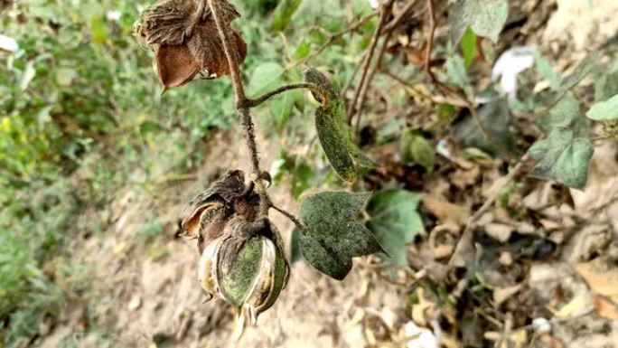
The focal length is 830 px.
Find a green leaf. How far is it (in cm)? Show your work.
Pixel: (334, 128)
Opposite edges: (312, 68), (353, 181)
Size in the image = √((353 - 312)² + (181 - 68)²) = 120 px
Actual size ≈ 5.0 cm
Depth = focal length · actual size / size in the image = 830 · 5.0 / 120 = 34.6 cm
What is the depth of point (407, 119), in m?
0.641
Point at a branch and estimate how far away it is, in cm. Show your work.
Pixel: (371, 77)
Opposite edges: (356, 131), (389, 8)
Size in the image = √((389 - 356)² + (131 - 8)²) = 127 px
Actual size ≈ 8.2 cm
Depth = focal length · actual size / size in the image = 830 · 8.2 / 127 = 53.6 cm
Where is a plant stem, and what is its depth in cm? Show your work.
Pixel: (281, 90)
Opposite edges: (247, 102), (313, 84)
Size in the image = √((313 - 247)² + (102 - 84)²) = 68 px
Actual size ≈ 2.7 cm
Depth = focal length · actual size / size in the image = 830 · 2.7 / 68 = 33.0 cm
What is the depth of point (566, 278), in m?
0.502
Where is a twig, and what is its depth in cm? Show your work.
Pixel: (479, 213)
Opposite edges: (449, 267), (526, 153)
Size in the image = √((526 - 449)² + (267 - 153)²) = 138 px
Actual size ≈ 8.9 cm
Depth = focal length · actual size / size in the image = 830 · 8.9 / 138 = 53.5 cm
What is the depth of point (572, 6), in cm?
57.5
